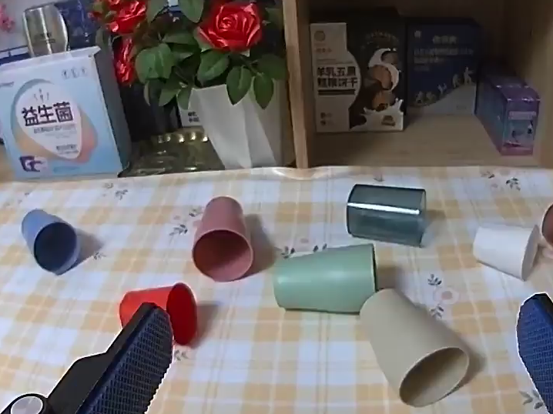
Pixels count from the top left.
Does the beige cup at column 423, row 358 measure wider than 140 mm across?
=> No
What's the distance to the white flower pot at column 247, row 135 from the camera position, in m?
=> 0.702 m
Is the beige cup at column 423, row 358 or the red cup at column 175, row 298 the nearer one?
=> The beige cup
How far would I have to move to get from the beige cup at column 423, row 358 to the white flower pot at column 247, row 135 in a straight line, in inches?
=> 17.9 in
